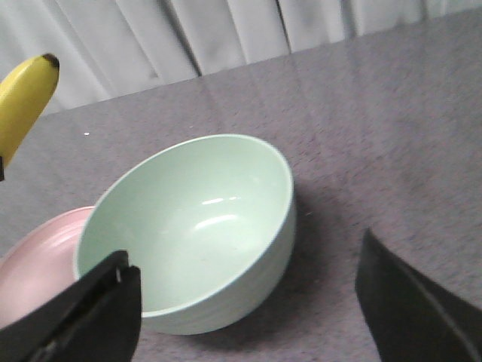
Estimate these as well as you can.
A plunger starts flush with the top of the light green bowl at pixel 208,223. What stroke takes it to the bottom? 9 cm
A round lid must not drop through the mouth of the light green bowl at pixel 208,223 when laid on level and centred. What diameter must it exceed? 19 cm
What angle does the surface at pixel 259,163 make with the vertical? 15°
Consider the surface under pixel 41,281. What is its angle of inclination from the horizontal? 5°
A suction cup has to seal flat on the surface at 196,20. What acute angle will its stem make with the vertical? 87°
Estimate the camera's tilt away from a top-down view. 52°
